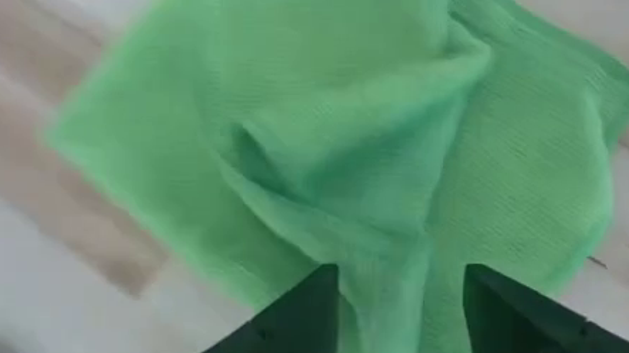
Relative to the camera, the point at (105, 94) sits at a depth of 20 centimetres.
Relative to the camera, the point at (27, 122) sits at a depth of 21 centimetres.
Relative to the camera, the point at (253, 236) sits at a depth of 18 centimetres.
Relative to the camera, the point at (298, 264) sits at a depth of 17 centimetres.
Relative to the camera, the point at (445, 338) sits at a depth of 16 centimetres.
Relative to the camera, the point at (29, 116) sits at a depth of 21 centimetres.
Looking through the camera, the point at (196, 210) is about 18 centimetres away.
